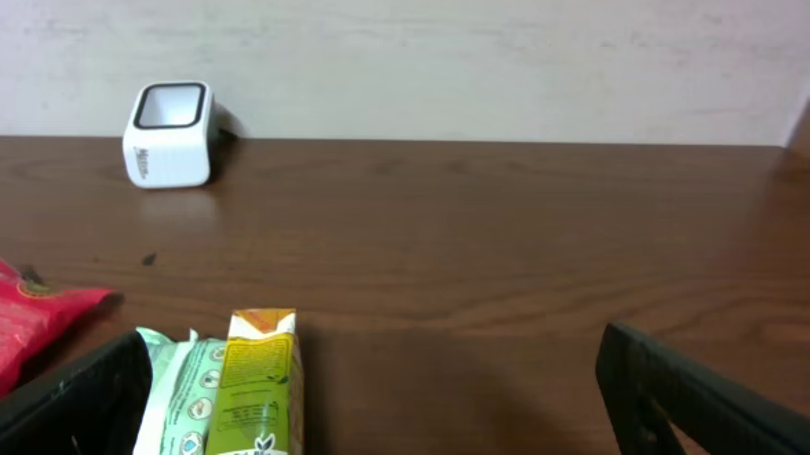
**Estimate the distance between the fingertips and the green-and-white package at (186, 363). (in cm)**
19.8 centimetres.

